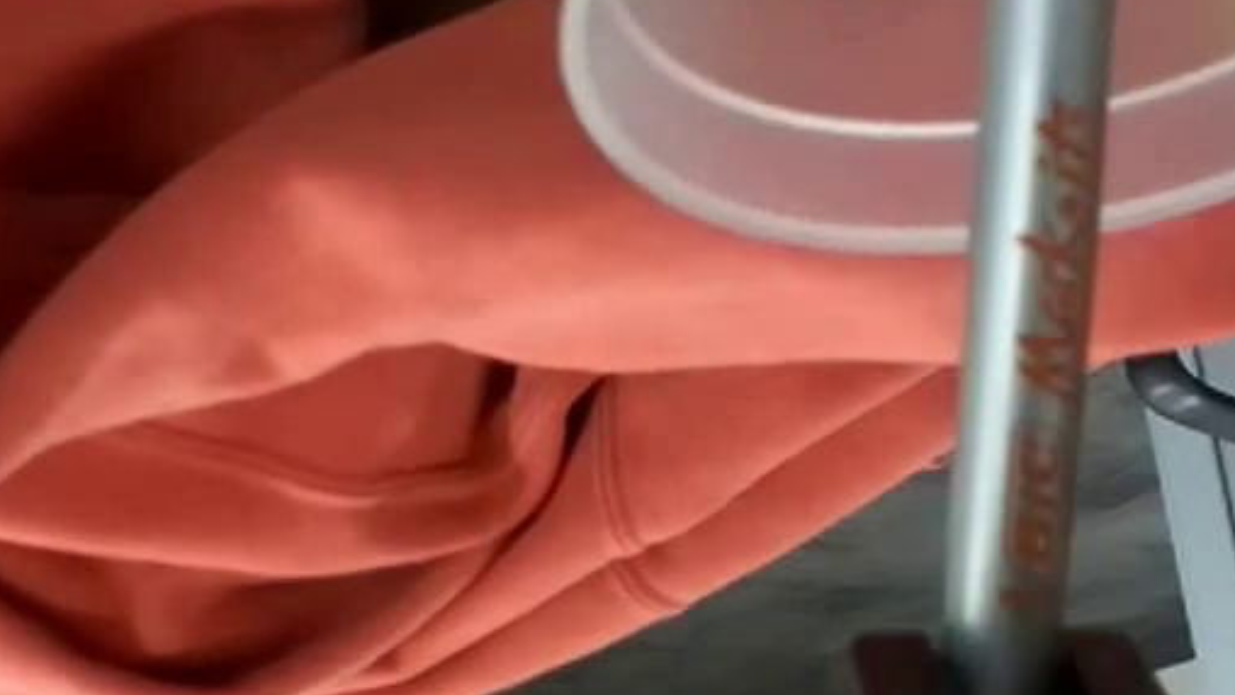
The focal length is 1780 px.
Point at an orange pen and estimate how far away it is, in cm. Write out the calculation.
Position in the image: (1039, 236)
Edges: (963, 354), (1087, 363)
Size in the image = √((1087 − 963)² + (363 − 354)²) = 124 px
Physical size ≈ 1.0 cm
Distance = focal length × physical size / size in the image = 1780 × 1.0 / 124 = 14.4 cm
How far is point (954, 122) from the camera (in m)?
0.205
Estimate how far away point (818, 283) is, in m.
0.314
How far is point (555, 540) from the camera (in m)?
0.409
